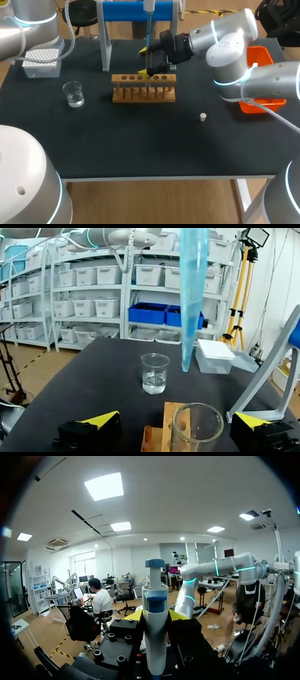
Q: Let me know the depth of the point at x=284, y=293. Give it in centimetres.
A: 181 centimetres
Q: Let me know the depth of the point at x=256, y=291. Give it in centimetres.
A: 190 centimetres
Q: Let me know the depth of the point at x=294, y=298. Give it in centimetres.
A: 178 centimetres
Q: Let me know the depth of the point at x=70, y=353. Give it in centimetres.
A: 216 centimetres
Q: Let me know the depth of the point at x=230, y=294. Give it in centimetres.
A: 151 centimetres
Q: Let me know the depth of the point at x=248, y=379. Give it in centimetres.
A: 42 centimetres
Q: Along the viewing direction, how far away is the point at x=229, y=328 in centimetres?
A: 157 centimetres
